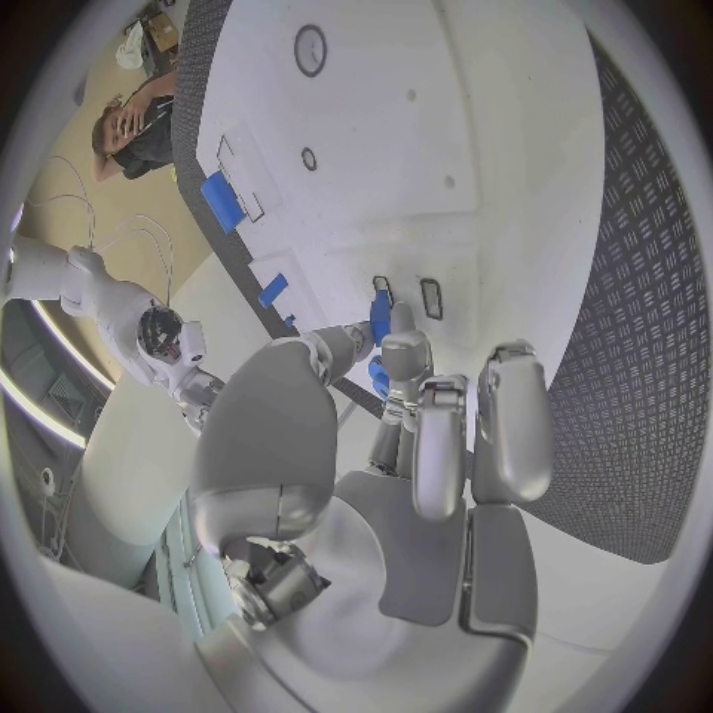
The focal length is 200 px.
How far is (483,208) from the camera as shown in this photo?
2.55 inches

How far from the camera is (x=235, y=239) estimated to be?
0.954 feet

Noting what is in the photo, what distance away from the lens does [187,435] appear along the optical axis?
108.0cm

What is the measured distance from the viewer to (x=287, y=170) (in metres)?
0.113

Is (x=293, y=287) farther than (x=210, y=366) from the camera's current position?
No

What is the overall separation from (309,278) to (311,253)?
0.108ft

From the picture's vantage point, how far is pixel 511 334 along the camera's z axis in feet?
0.300

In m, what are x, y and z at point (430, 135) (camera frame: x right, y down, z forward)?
(0.025, -0.065, 0.055)

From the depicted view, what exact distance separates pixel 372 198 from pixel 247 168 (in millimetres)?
111

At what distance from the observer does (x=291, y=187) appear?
123 millimetres

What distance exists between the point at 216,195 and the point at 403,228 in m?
0.216

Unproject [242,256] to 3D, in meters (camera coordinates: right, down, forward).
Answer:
(-0.218, -0.152, 0.322)

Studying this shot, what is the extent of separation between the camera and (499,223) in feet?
0.209

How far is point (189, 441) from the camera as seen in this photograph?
1093mm

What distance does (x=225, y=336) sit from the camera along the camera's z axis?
126.1 cm

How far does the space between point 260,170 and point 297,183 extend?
1.69 inches

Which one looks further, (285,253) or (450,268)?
(285,253)

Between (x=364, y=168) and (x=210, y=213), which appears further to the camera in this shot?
(x=210, y=213)

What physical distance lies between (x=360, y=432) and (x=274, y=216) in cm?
112.9

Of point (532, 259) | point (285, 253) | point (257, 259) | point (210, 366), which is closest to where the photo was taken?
point (532, 259)

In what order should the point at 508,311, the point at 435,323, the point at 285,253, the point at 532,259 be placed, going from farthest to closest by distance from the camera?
the point at 285,253
the point at 435,323
the point at 508,311
the point at 532,259

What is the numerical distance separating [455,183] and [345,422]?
125.2 centimetres

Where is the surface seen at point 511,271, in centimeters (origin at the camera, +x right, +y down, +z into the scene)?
(6.7, -3.1, 7.2)
